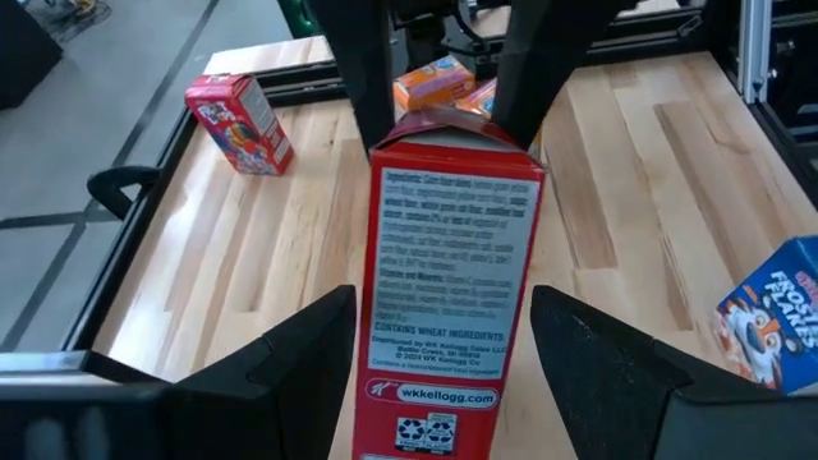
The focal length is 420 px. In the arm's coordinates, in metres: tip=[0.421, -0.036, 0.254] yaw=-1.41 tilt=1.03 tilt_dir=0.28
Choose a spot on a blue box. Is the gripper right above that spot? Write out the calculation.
Blue box: at (764, 327)
Spot straight below the gripper: (449, 305)
Gap right in the image ~ 0.194 m
Gap up in the image ~ 0.070 m (measured in the arm's xy plane; from this camera angle, the point appears below the landing spot)
Image right, in the arm's axes = (cos(yaw), sin(yaw)) = (cos(-1.41), sin(-1.41)) = (0.160, -0.987)
Image up, in the arm's axes = (-sin(yaw), cos(yaw)) = (0.987, 0.160)
Move = gap right * image right + gap up * image up = 0.194 * (0.160, -0.987) + 0.070 * (0.987, 0.160) = (0.100, -0.180) m
Goal = tip + move = (0.421, -0.036) + (0.100, -0.180) = (0.521, -0.216) m
Length of the move = sqrt(0.100**2 + (-0.180)**2) = 0.206 m
Lined up (within 0.02 m)? 0.206 >= 0.02, so no
